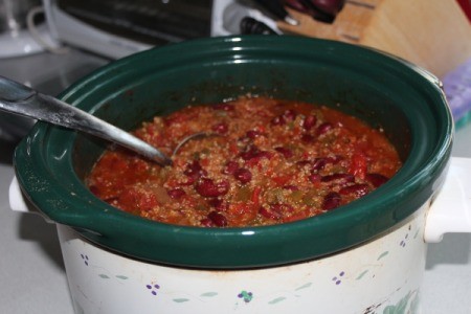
Q: Give me the range from the camera to the green rim of crock. Tell me briefly.
A: I'd say 0.563 m.
Q: What's the distance to the kidney bean located at x=211, y=187 from the camera position? Tell me briefly.
A: 0.688 m or so.
Q: Is the separation between the spot at pixel x=417, y=229 and the camera under 0.9 m?
A: Yes.
Q: Work out which of the spot at pixel x=444, y=45 and the spot at pixel x=240, y=202 is closer to the camera. Tell me briefly.
A: It's the spot at pixel x=240, y=202.
